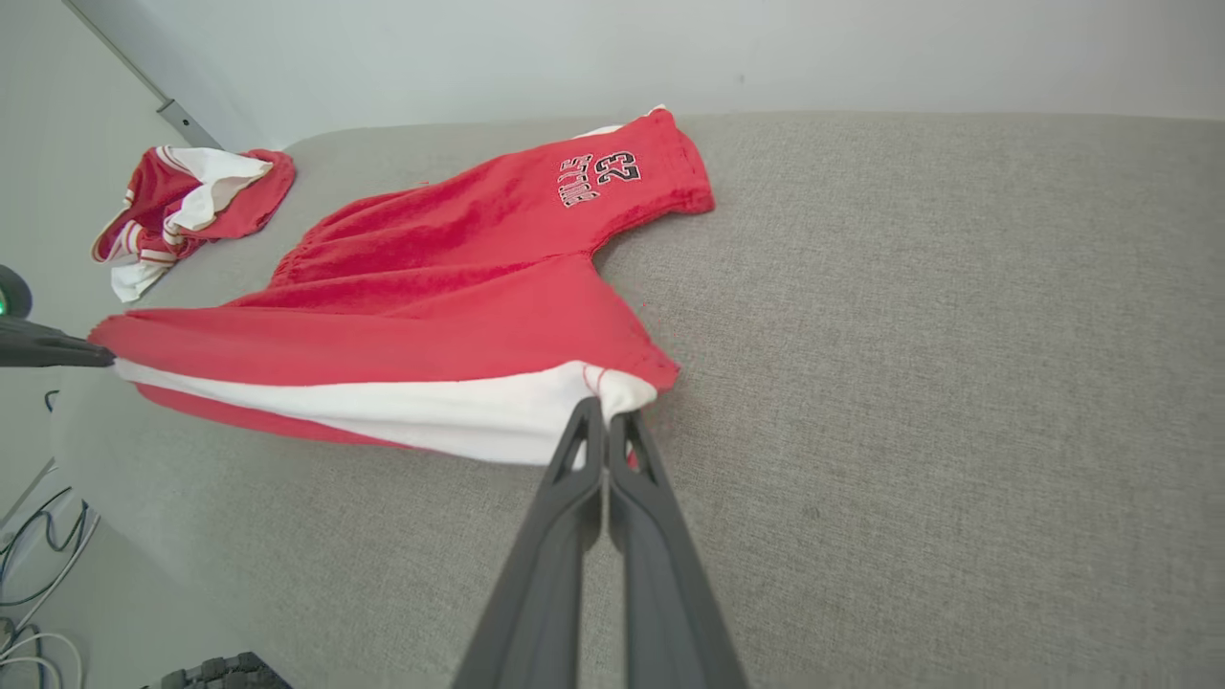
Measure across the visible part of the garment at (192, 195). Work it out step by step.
Physical span ≈ 22.3 cm
Edges: (91, 253), (271, 151)
Apparent span = √((271 − 91)² + (253 − 151)²) = 207 px
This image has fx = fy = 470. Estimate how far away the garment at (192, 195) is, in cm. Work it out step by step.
Distance from the camera = focal length × physical span ÷ apparent span = 470 × 22.3 ÷ 207 = 50.6 cm
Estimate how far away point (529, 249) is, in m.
0.32
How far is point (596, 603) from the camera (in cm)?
19.4
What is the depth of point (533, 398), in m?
0.15
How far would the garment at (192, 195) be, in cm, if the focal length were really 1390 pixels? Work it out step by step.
Distance from the camera = focal length × physical span ÷ apparent span = 1390 × 22.3 ÷ 207 = 149.7 cm
